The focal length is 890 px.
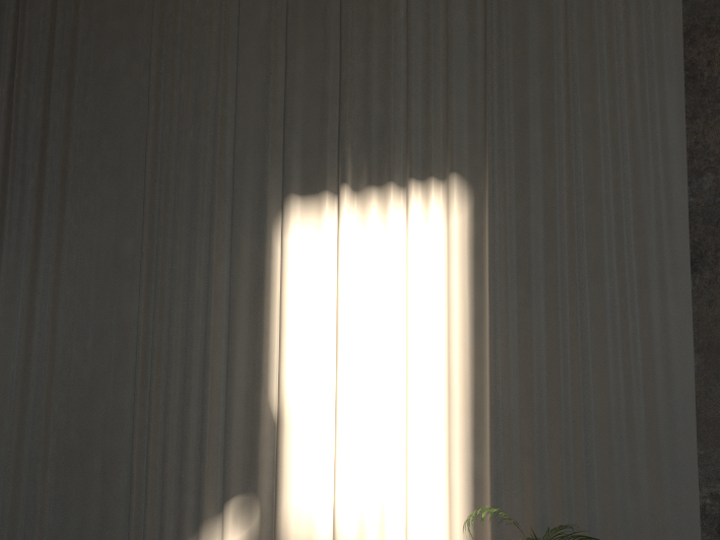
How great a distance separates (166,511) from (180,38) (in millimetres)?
4907

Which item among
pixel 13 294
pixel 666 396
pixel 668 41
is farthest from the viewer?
pixel 13 294

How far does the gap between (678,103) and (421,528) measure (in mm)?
4118

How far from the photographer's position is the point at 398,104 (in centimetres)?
872

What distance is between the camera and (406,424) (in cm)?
777

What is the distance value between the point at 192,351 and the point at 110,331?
40.7 inches

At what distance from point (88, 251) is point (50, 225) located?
647mm

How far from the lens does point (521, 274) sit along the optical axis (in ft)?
25.7

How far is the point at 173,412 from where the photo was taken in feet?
28.1

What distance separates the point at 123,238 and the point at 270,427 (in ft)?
8.66

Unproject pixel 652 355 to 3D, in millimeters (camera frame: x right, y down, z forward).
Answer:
(2344, 691, 7247)

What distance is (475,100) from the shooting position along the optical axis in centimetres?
845

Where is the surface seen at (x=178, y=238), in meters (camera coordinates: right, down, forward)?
(-1.82, -0.31, 9.09)

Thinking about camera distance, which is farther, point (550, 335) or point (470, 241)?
point (470, 241)

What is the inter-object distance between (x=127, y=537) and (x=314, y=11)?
17.9 ft

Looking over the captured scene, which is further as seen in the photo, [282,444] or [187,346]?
[187,346]

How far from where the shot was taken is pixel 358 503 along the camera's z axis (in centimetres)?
772

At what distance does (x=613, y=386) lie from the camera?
7.27 meters

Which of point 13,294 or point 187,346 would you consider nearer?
point 187,346

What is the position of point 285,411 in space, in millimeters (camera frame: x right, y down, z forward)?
(-682, 1293, 8136)

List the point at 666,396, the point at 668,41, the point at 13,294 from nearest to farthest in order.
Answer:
the point at 666,396, the point at 668,41, the point at 13,294

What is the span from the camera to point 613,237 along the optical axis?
7670 mm

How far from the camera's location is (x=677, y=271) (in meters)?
7.42
